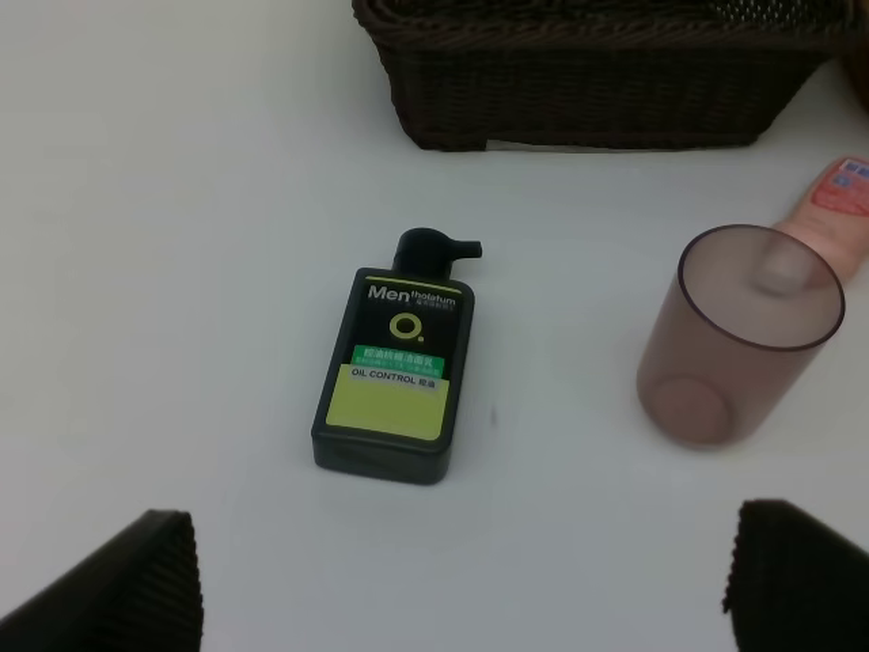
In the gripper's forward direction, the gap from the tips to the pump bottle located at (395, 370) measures 25 cm.
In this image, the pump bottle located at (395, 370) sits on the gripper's left.
